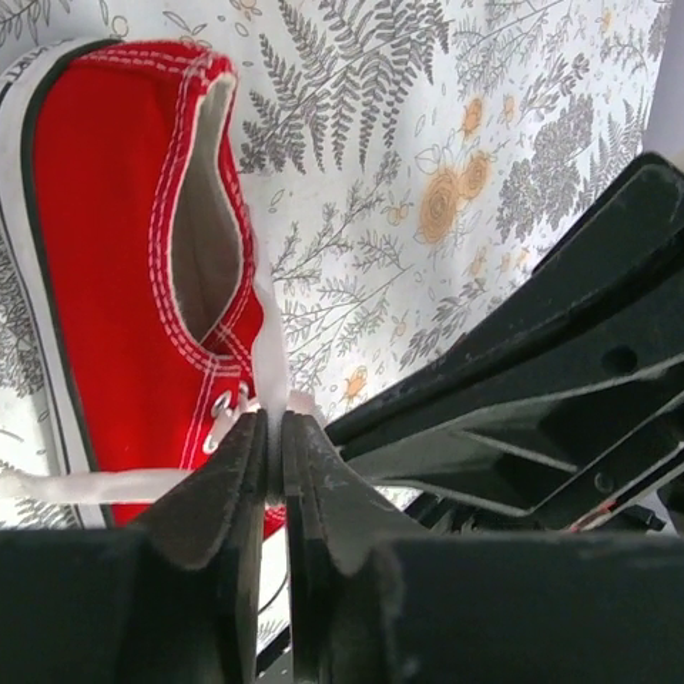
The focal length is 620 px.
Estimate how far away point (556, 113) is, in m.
0.444
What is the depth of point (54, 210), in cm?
16.5
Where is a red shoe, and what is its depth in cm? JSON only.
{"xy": [107, 153], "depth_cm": 15.3}
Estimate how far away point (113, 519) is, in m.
0.224
